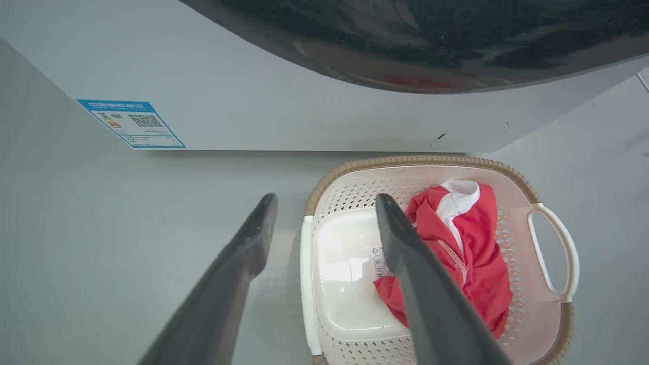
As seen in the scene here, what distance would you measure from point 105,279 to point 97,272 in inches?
0.54

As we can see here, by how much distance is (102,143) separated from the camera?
329mm

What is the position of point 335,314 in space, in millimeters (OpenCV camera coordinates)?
(13, 150, 302)

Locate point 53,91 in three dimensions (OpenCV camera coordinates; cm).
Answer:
(-38.1, -14.2, 32.2)

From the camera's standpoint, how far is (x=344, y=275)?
0.316 meters

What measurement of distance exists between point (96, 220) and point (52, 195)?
63 millimetres

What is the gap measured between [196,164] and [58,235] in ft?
0.605

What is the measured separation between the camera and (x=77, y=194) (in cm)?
30.4

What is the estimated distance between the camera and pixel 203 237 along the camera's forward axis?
0.328 m

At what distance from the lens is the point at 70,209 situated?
29.7 cm

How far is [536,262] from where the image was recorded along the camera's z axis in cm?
27.0

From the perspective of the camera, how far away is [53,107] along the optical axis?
12.54 inches

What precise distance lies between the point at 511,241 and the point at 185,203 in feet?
1.389

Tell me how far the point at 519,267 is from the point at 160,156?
48.8cm

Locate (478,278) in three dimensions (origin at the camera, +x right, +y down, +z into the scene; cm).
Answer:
(17.1, 9.7, 27.3)

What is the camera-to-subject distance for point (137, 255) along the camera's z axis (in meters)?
0.303

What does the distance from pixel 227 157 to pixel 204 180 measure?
46 mm

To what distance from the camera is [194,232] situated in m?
0.328
